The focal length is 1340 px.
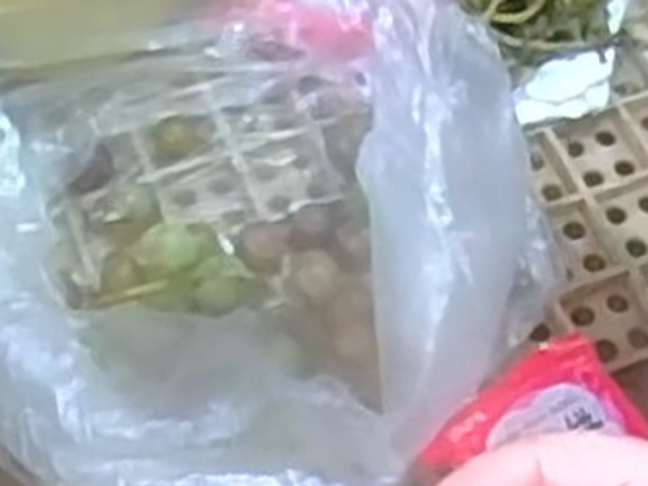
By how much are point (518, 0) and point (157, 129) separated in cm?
18.1

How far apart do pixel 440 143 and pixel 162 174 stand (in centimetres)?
18.5

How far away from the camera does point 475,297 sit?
470mm

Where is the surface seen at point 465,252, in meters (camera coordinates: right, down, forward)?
(0.049, 0.003, 0.467)

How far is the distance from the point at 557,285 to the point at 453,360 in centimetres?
14.6

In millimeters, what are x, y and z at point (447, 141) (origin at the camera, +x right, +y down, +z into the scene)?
(45, -37, 487)

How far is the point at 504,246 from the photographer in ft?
1.667

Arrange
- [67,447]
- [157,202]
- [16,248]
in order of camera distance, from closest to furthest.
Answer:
[67,447]
[16,248]
[157,202]

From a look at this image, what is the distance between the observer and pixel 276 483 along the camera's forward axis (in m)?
0.464

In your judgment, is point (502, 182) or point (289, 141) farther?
point (289, 141)

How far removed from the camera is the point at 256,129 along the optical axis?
25.60 inches

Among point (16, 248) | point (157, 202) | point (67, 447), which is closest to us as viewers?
point (67, 447)

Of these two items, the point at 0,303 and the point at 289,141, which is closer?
the point at 0,303

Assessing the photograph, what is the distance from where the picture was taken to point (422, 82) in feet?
1.646

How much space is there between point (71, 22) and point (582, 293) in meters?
0.260

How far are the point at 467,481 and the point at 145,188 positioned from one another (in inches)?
14.27

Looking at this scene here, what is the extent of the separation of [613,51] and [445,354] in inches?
10.42

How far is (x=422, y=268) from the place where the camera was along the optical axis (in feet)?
1.526

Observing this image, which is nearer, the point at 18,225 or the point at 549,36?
the point at 18,225

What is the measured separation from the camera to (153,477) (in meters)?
0.476

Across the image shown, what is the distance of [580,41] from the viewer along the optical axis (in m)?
0.648

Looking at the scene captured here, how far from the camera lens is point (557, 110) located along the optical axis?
0.650m

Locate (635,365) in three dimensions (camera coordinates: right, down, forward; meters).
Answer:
(0.136, 0.054, 0.576)
